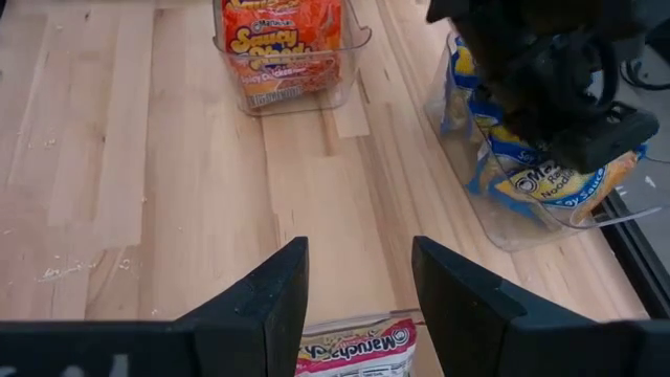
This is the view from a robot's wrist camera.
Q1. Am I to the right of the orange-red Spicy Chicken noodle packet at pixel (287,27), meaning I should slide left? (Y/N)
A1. Y

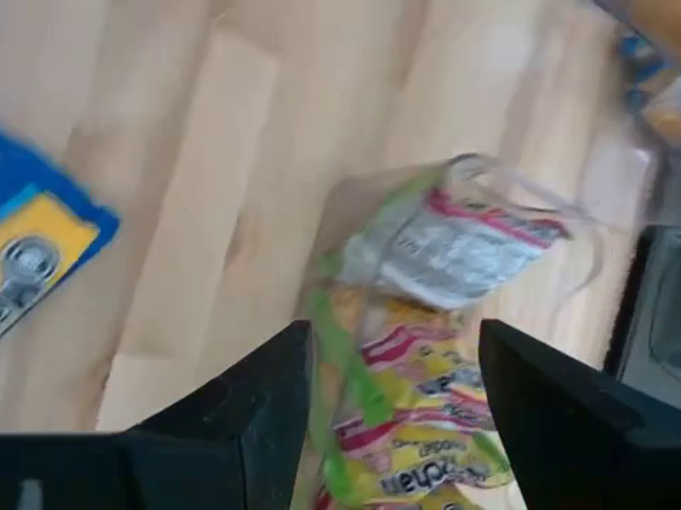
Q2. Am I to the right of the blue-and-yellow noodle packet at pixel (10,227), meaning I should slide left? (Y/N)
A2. Y

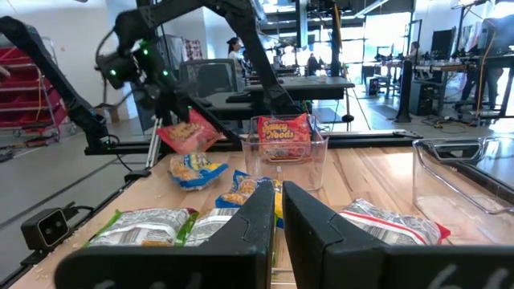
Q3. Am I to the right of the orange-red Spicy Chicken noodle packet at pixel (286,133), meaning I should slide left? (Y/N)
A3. N

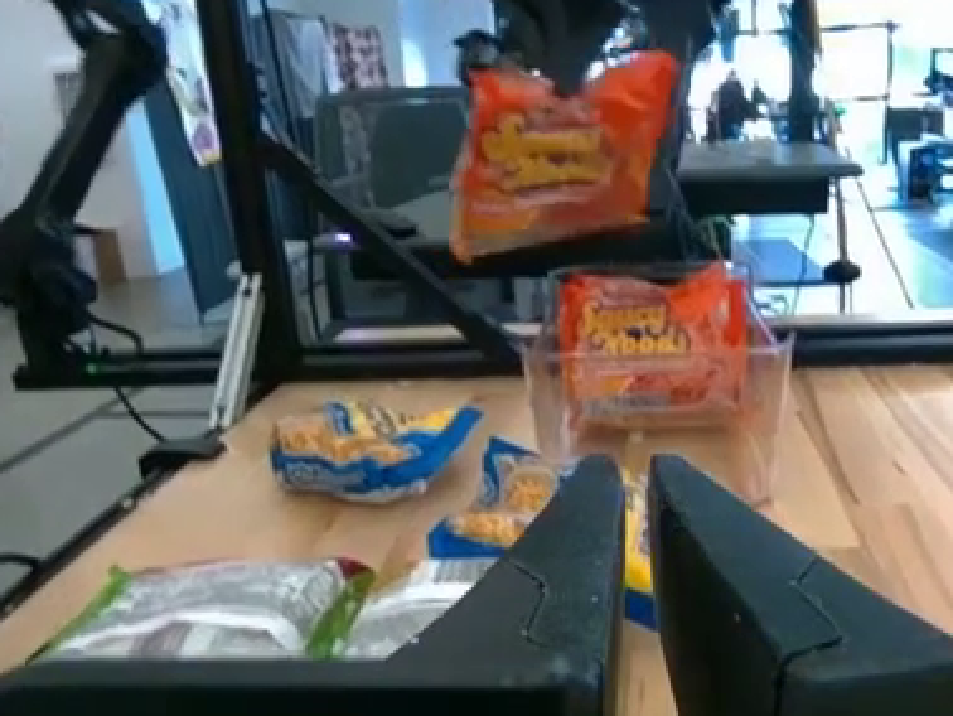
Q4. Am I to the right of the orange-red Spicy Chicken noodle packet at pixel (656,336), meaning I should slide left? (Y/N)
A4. N

